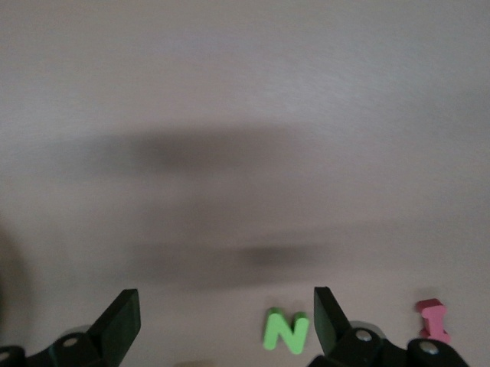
how far sideways is the green letter at (x=293, y=336) from the tool tip
Roughly is fine. Reply in plain English.
=> Looks like 2 in to the right.
Would moving the gripper 4 in in its pointing direction leave it still before the green letter at (x=293, y=336)?
=> no
